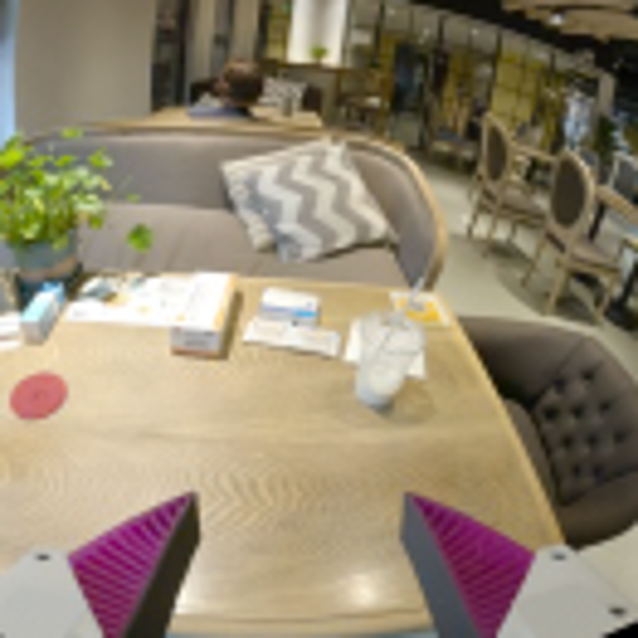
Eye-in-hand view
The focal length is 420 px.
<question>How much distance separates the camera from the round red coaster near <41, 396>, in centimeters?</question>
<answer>48.5 cm</answer>
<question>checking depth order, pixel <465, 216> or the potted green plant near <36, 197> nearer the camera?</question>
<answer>the potted green plant near <36, 197></answer>
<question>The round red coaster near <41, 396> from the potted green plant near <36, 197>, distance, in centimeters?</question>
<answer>32.2 cm</answer>
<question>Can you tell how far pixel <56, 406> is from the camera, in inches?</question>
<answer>18.8 in</answer>
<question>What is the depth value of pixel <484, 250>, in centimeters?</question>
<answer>314.1 cm</answer>
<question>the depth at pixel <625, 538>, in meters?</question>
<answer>1.173 m</answer>
